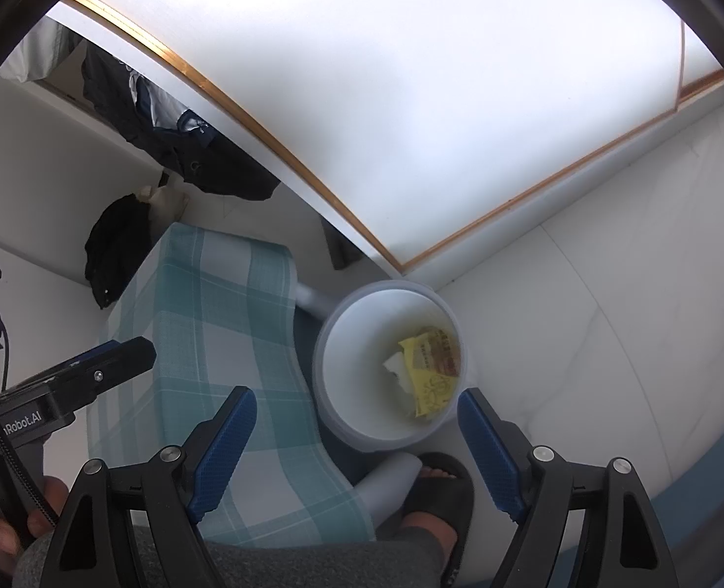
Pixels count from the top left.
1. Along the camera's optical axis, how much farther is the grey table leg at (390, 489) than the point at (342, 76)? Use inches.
6.3
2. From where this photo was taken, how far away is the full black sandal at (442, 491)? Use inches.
15.2
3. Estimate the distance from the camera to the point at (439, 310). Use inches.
13.9
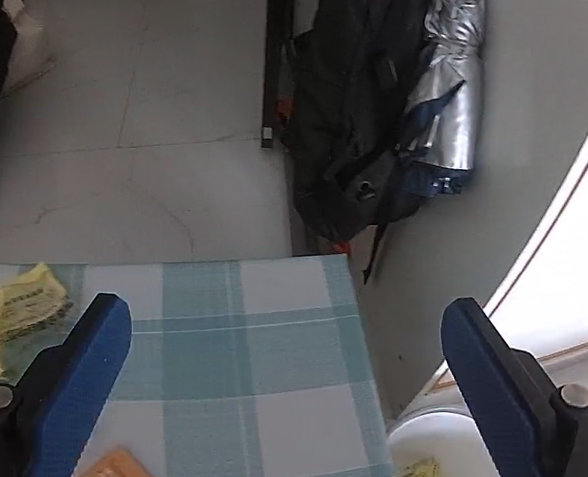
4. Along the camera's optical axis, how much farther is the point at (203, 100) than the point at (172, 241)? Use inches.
13.9
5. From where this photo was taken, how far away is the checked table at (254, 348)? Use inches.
14.6
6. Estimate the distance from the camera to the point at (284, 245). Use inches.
39.1
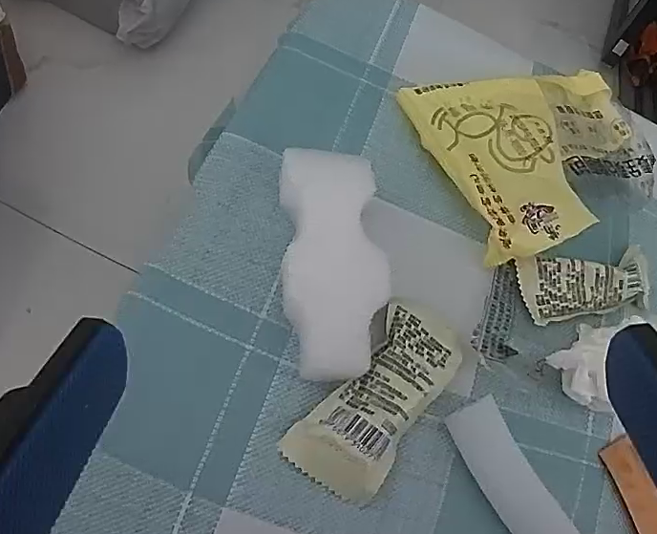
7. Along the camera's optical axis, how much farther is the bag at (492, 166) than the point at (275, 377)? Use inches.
1.6
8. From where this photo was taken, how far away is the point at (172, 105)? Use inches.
29.8
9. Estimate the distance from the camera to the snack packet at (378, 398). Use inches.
8.3
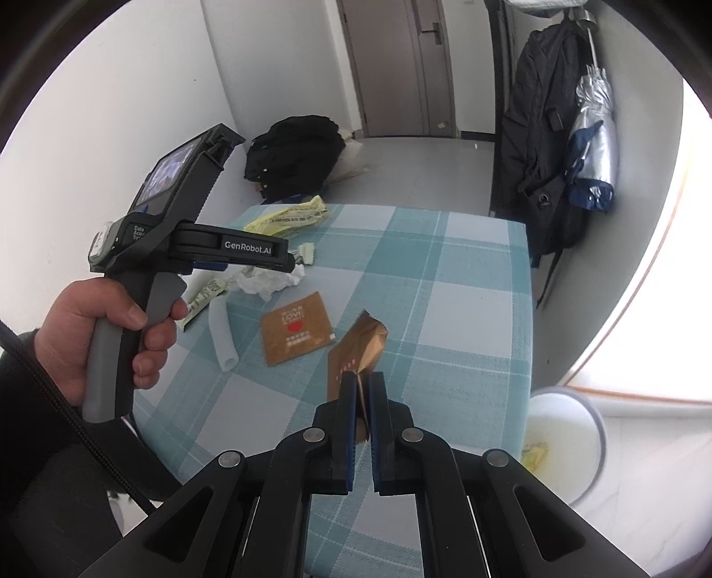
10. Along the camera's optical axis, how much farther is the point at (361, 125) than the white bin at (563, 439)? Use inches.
70.1
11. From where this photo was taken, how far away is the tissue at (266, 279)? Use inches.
10.3
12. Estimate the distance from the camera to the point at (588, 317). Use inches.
13.0
